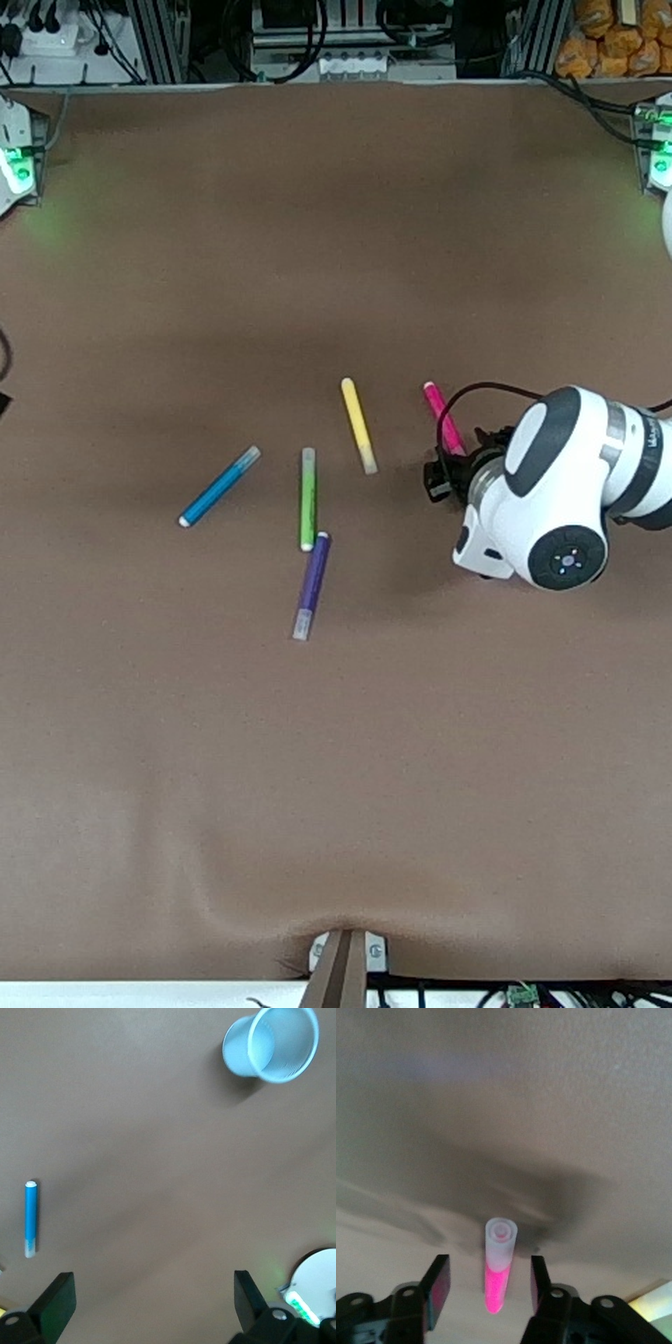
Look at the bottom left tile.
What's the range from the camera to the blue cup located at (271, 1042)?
About 0.393 m from the camera.
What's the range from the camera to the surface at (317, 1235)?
About 0.554 m from the camera.
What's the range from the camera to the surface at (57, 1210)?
About 0.440 m from the camera.
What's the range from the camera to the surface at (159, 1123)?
About 0.418 m from the camera.
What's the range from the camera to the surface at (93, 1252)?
About 0.477 m from the camera.
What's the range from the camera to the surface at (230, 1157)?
About 0.459 m from the camera.
